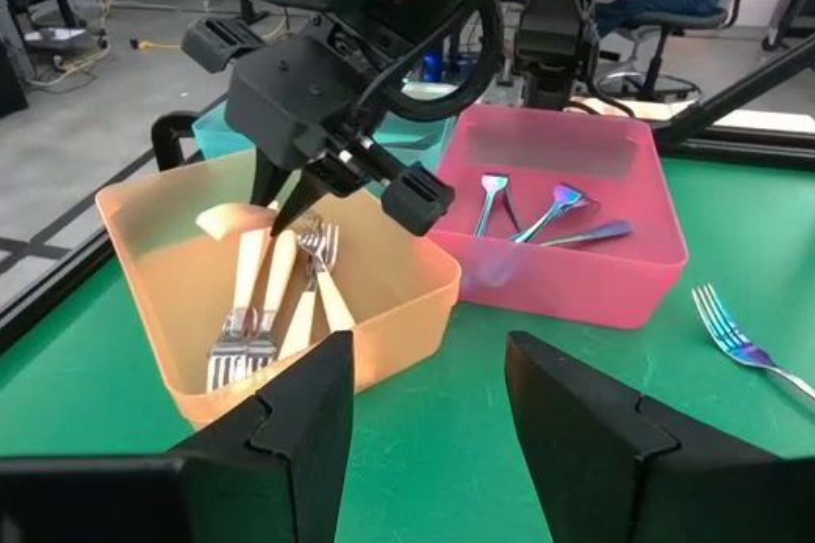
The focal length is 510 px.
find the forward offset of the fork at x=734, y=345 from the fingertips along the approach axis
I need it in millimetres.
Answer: 218 mm
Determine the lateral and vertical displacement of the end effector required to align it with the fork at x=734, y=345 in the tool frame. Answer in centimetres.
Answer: 23.6 cm to the right, 11.8 cm down
